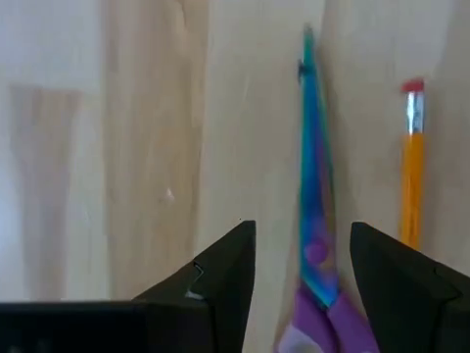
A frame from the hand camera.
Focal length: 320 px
### Suppose someone pokes the yellow pencil at pixel column 414, row 84 so it slides left in the picture; does it go toward the centre or away from the centre of the frame?
Toward the centre.

### If you're looking at the purple-handled scissors at pixel column 329, row 327 in the image and want to look at the yellow pencil at pixel column 414, row 84 next, which way do you shift your gaze, left or right?
Right.

### Swinging the camera to the left, is the purple-handled scissors at pixel column 329, row 327 lost from view earlier or later than the middle of the current shot?
Earlier.

